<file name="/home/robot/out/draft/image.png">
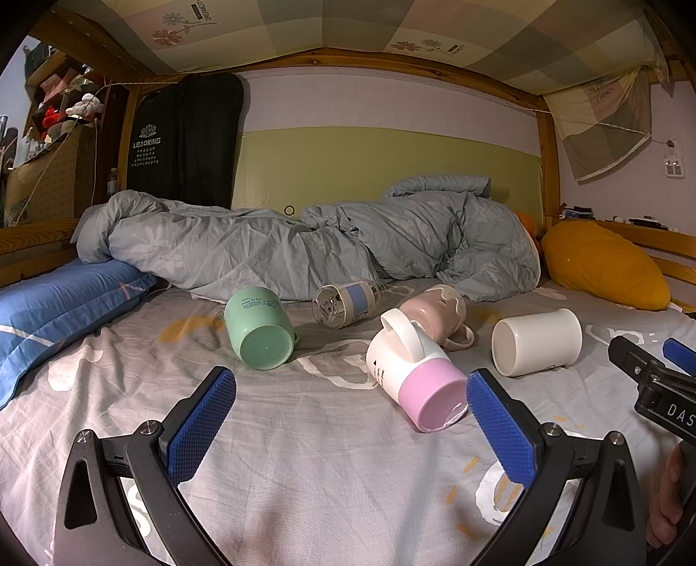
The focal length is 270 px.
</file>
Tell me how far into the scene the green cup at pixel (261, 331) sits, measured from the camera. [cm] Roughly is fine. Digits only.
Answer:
31
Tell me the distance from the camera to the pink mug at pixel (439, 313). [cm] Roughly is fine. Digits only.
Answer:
36
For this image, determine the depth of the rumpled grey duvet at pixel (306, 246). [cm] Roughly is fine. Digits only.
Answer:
63
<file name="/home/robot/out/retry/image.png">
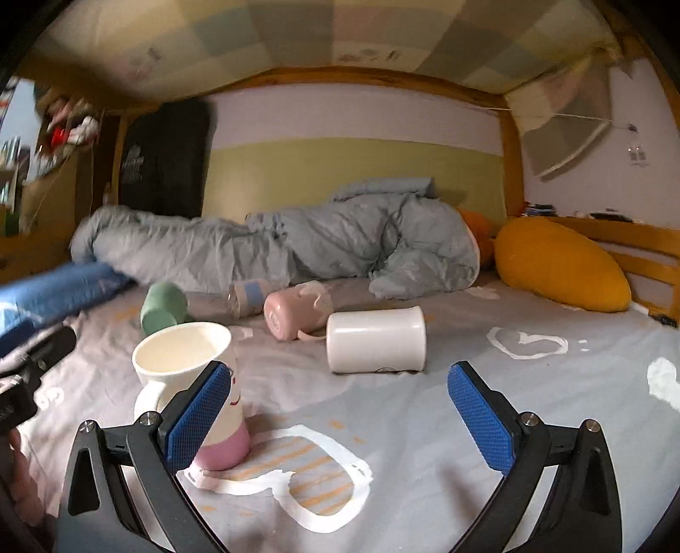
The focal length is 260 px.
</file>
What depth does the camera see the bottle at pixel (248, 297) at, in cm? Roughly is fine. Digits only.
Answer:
51
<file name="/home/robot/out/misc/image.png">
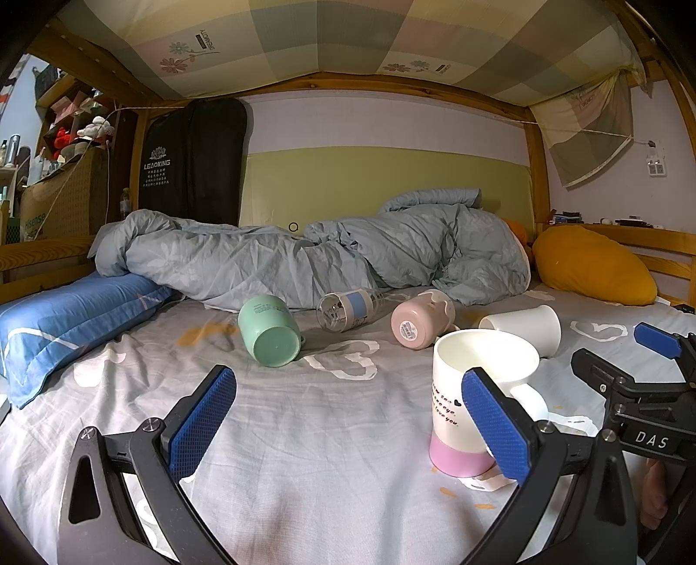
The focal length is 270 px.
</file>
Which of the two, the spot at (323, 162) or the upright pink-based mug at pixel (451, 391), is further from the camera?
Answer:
spot at (323, 162)
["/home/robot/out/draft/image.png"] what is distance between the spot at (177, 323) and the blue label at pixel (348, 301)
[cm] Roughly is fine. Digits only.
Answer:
32
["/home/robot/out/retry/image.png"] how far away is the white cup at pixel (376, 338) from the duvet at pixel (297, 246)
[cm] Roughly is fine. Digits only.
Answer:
50
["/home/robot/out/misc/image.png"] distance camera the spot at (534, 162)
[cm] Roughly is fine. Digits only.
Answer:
105
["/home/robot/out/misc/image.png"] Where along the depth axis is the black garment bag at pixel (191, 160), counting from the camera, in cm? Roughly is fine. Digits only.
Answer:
88
